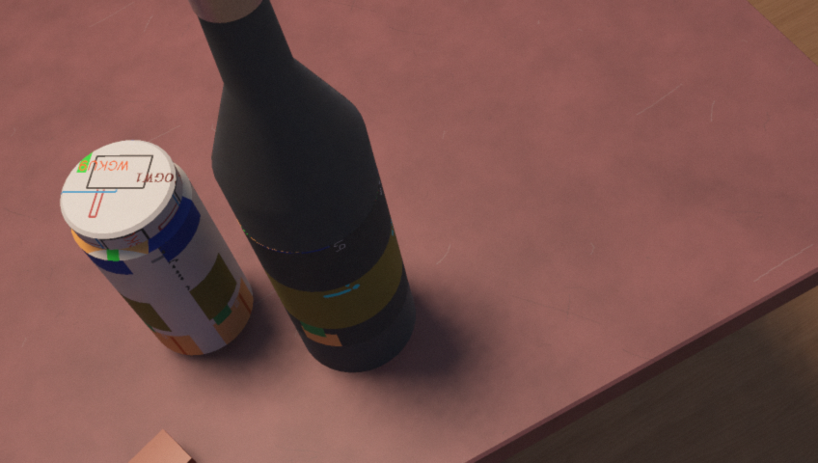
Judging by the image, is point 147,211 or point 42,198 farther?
point 42,198

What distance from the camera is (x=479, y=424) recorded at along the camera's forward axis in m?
0.549

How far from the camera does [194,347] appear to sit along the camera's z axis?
582 millimetres

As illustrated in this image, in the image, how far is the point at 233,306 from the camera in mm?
576

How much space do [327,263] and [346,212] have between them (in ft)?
0.120

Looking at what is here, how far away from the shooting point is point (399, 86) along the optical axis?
2.282ft

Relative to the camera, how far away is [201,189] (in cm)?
66.9

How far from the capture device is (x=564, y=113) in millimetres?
662

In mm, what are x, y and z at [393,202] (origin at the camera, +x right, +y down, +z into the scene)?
(-11, -20, 641)

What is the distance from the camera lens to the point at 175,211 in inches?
19.31

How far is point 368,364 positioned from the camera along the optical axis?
0.569 metres

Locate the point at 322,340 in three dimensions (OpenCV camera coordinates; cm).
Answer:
(-5.1, 6.4, 54.2)

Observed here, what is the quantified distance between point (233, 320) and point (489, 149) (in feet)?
0.706

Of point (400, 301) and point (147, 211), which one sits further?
point (400, 301)

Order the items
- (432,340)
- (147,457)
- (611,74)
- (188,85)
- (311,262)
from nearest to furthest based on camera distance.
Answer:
(311,262)
(147,457)
(432,340)
(611,74)
(188,85)

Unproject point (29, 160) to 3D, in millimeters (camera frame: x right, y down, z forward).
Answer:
(-290, -54, 705)

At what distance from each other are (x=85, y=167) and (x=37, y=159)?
234 millimetres

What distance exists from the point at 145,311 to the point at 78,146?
0.222 metres

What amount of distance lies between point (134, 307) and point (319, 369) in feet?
0.393

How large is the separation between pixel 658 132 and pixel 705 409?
0.624 meters

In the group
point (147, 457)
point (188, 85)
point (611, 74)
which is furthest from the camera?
point (188, 85)

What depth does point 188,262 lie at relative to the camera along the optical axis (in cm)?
51.5
